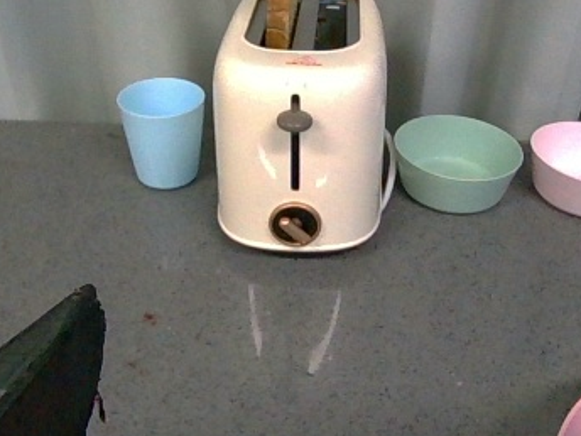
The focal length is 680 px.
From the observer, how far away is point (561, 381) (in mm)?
449

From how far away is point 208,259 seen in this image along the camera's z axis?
55.1 cm

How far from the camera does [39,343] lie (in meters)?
0.086

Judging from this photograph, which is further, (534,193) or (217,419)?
(534,193)

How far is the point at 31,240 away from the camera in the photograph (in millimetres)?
568

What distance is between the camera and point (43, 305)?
19.90 inches

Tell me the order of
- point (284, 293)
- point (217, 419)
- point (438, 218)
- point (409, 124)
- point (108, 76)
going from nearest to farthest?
point (217, 419) → point (284, 293) → point (438, 218) → point (409, 124) → point (108, 76)

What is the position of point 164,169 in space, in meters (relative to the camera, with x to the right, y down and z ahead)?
(-0.113, -0.044, 0.612)

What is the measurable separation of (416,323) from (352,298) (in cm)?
5.2

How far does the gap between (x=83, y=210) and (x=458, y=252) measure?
1.076ft

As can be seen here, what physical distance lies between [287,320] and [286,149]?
123 mm

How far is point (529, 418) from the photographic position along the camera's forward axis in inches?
16.70

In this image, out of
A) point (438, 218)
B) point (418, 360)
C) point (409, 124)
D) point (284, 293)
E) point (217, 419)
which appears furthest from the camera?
point (409, 124)

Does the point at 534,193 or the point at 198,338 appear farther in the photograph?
the point at 534,193

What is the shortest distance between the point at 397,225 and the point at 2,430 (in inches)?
20.84

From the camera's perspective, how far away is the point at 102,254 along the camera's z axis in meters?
0.556

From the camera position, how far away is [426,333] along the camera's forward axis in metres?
0.485

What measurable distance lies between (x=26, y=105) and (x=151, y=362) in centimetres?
39.7

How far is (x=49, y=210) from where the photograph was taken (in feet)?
1.986

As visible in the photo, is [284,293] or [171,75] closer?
[284,293]

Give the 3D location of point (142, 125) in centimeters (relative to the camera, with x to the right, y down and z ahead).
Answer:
(-12.6, -8.0, 58.0)

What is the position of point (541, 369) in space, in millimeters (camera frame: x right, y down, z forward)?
(170, 102, 457)

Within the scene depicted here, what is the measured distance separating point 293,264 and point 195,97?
19.3 cm
